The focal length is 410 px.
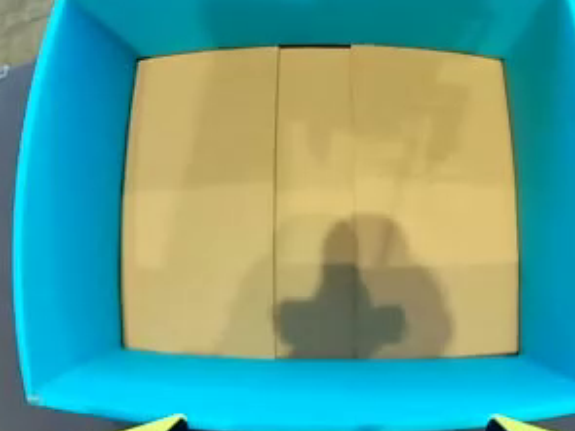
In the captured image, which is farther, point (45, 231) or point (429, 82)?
point (429, 82)

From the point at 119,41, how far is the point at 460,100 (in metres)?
0.317

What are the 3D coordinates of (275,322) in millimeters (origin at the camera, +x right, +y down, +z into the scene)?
(-11, 88, 333)

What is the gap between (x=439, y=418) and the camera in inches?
7.27

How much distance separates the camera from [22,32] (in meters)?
1.385

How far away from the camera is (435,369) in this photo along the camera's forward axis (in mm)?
280

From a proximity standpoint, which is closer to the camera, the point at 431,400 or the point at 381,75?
the point at 431,400

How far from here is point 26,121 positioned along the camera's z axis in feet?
0.786

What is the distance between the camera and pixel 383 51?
1.153 ft

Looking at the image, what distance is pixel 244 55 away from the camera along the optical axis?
1.202 feet

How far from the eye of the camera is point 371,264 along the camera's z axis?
330 mm

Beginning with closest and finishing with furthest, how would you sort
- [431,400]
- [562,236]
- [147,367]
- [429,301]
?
1. [431,400]
2. [562,236]
3. [147,367]
4. [429,301]

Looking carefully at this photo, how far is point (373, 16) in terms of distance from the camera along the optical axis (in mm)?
308

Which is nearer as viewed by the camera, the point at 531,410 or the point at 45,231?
the point at 531,410

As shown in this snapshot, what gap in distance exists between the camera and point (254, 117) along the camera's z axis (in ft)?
1.173

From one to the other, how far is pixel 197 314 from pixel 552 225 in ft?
0.970

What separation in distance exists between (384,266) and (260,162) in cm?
13.6

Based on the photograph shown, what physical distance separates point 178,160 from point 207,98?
6.3cm

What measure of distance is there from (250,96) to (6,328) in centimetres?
36.1

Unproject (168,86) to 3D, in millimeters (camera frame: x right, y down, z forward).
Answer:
(-115, -124, 372)

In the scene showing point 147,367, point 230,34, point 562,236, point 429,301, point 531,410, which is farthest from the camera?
point 230,34

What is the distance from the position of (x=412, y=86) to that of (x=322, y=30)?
9.4 cm

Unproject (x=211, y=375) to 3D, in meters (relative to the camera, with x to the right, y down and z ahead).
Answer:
(-0.057, 0.114, 0.280)
